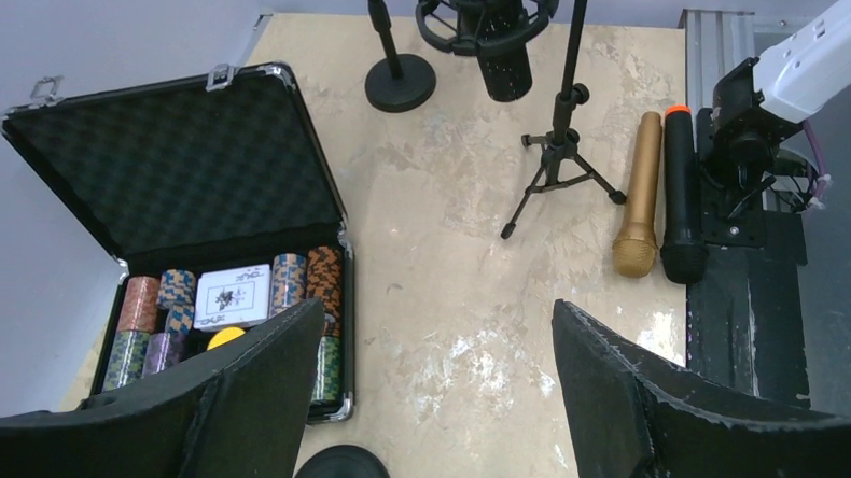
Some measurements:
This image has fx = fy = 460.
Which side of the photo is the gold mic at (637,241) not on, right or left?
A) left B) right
A)
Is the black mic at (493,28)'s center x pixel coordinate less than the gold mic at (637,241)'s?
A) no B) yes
B)
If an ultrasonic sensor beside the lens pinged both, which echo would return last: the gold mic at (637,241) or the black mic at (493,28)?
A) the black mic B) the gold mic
B)
